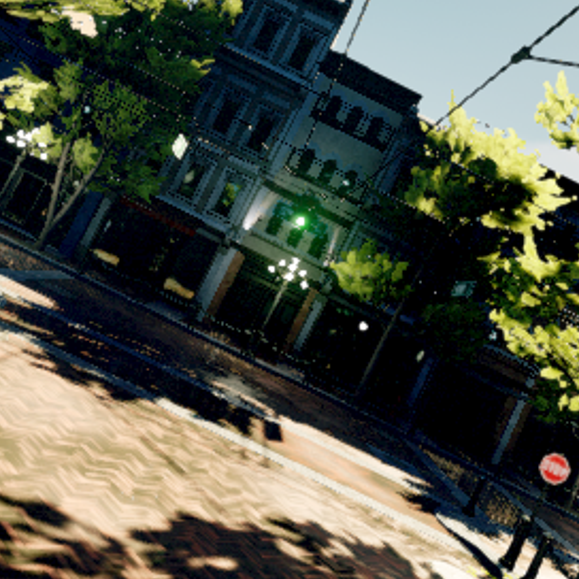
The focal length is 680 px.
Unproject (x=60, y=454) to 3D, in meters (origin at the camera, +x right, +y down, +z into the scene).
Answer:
(-2.40, 1.70, 7.45)

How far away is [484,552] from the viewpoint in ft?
38.6

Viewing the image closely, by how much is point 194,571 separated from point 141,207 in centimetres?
2041

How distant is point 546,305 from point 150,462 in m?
6.83

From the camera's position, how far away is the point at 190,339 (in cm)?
2136

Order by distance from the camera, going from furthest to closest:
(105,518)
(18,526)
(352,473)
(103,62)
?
1. (103,62)
2. (352,473)
3. (105,518)
4. (18,526)

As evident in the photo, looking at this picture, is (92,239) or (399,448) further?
(92,239)

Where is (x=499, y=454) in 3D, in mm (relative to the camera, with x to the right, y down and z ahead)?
(8529, 6560, 28080)

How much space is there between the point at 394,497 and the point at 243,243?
15807 millimetres

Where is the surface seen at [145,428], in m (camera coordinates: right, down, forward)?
(-2.00, 1.91, 9.84)

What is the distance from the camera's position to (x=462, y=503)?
642 inches

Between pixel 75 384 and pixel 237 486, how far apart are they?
115 inches

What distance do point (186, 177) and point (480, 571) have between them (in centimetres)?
1988

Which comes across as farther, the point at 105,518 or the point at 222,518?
the point at 222,518

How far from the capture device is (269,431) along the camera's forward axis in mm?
13699

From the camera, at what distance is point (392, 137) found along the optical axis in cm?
2780

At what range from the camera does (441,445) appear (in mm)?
25153

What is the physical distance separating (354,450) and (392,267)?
25.0 ft

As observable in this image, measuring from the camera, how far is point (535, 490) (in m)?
25.5

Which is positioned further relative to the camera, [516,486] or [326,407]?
[516,486]

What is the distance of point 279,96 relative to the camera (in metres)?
27.6

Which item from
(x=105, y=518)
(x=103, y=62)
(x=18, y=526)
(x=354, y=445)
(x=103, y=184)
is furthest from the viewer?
(x=103, y=184)

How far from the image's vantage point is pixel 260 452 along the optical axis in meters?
11.7
